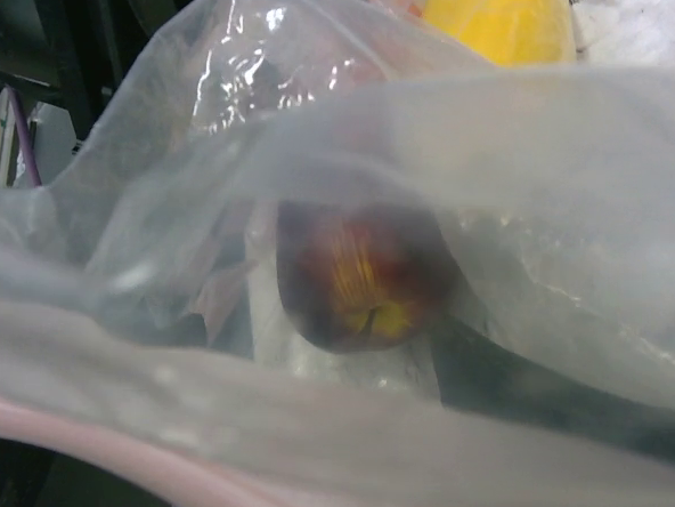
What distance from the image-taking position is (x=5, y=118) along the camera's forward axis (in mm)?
1981

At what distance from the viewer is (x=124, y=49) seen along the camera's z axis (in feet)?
0.518

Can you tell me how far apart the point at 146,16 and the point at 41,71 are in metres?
0.062

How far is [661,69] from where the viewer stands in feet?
0.525

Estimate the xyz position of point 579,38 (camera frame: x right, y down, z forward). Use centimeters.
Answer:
(9.8, -8.7, 18.2)

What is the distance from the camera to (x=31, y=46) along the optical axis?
169 mm

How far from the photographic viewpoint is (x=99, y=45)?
155 mm

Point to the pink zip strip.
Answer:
[82, 426]

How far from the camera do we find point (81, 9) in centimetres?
14.7

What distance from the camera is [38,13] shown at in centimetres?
14.8

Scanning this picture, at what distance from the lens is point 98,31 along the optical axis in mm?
152

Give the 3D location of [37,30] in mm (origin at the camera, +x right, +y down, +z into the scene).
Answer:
(-111, -82, 165)

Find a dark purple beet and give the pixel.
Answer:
(360, 274)
